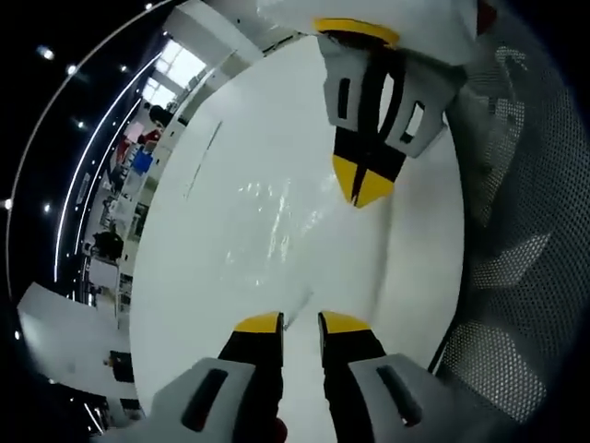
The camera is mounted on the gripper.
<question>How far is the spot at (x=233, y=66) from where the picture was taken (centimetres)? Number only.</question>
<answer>257.8</answer>
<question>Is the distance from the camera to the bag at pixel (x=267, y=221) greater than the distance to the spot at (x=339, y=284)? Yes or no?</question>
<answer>Yes</answer>
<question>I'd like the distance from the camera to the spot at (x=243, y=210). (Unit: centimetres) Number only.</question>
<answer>31.1</answer>
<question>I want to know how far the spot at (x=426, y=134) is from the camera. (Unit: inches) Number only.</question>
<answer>3.4</answer>
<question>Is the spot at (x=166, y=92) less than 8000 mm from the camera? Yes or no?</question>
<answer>Yes</answer>
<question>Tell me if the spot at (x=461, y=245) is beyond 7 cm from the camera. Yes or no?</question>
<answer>Yes</answer>
